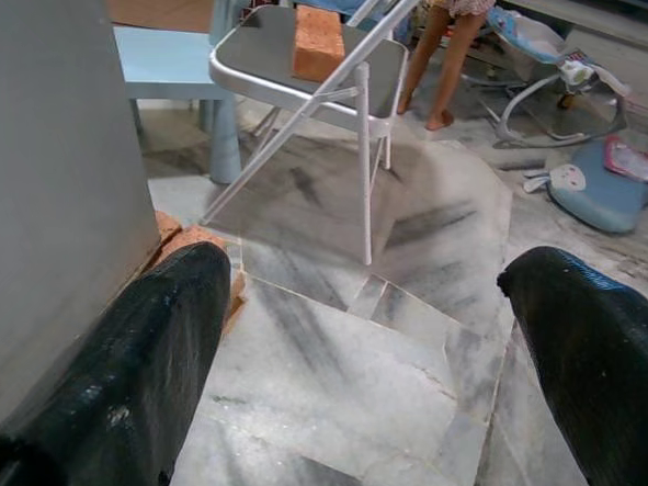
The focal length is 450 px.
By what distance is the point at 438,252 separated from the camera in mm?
1179

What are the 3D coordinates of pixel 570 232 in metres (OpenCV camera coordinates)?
(0.745, -0.033, 1.319)

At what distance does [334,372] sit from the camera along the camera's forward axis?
0.916 m

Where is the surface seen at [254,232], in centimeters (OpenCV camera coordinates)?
(-17.5, -2.8, 113.4)

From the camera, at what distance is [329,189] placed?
4.213 ft

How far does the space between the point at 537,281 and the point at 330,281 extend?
981 mm

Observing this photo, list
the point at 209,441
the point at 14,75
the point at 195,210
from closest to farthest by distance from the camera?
the point at 14,75
the point at 209,441
the point at 195,210

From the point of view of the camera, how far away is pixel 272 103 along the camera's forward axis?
859mm

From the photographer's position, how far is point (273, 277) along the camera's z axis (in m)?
1.049

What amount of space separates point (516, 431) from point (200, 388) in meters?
0.969

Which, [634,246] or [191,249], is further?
[634,246]

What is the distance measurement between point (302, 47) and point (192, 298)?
84.2 centimetres

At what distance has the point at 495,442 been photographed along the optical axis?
87.0cm

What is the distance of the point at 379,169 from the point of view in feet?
4.516

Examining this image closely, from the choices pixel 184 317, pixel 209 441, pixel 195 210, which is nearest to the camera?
pixel 184 317

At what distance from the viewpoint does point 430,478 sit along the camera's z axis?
81.1cm

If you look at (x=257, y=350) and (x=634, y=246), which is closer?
(x=257, y=350)

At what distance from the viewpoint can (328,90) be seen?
2.605ft

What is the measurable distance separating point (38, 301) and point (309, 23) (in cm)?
70.6

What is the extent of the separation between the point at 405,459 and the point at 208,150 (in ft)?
3.148

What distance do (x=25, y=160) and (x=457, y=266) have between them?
973mm

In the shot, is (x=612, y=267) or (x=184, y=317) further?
(x=612, y=267)

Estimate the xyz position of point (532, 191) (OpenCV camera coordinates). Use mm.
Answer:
(676, -167, 1420)
